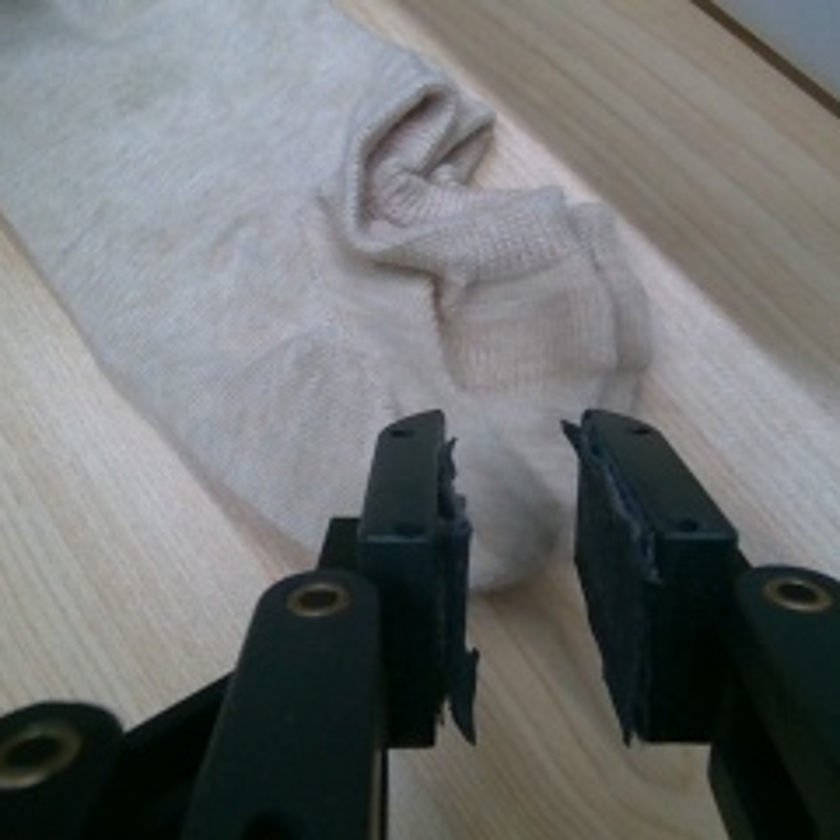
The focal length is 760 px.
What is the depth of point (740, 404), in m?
0.135
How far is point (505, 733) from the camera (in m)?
0.124
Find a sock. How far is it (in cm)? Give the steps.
Pixel: (222, 148)
Opposite edges: (154, 419), (400, 49)
Size in the image = sqrt((400 - 154)**2 + (419 - 49)**2) = 444 px
Real size ~ 9.3 cm
Distance = focal length * real size / size in the image = 760 * 9.3 / 444 = 15.9 cm
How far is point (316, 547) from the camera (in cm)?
13.4
